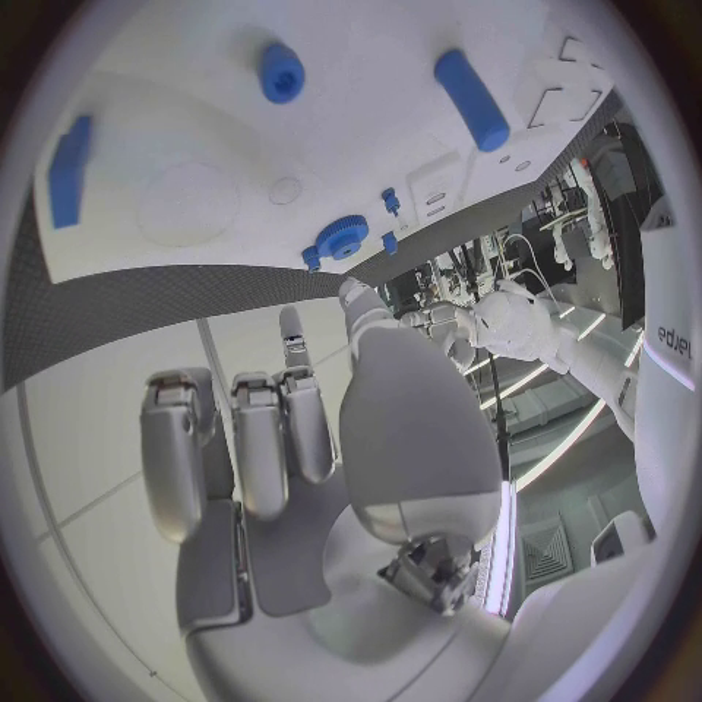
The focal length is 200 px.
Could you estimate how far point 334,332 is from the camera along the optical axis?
1.475 metres

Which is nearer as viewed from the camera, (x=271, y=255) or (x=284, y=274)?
(x=271, y=255)

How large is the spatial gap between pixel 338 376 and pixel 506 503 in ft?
4.144

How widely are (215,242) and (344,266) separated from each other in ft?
0.824

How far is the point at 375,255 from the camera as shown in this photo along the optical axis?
0.364m

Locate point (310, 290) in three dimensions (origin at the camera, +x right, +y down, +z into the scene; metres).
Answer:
(-0.077, -0.111, 0.433)

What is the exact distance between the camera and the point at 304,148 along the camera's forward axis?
87 mm

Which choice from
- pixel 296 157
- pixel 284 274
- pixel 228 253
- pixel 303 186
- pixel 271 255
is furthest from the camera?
pixel 284 274

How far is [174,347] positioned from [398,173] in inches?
48.66

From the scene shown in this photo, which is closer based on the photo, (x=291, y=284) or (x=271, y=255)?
(x=271, y=255)

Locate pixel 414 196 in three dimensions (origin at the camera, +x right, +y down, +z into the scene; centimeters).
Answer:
(7.3, -13.1, 17.7)

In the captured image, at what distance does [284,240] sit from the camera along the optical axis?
0.181 m

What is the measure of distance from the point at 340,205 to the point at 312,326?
1.211 meters

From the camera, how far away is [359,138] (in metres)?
0.091

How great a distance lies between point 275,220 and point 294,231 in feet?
0.107

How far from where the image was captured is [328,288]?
48.8 centimetres

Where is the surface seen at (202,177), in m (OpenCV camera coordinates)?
(-0.074, -0.072, 0.072)

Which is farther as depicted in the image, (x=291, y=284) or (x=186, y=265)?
(x=291, y=284)

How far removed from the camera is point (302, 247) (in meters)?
0.213

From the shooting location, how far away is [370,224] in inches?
8.79

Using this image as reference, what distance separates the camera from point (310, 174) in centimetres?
11.0

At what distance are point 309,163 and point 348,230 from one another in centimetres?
9.4

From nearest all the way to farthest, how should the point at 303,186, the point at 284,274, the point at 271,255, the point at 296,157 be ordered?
the point at 296,157 → the point at 303,186 → the point at 271,255 → the point at 284,274
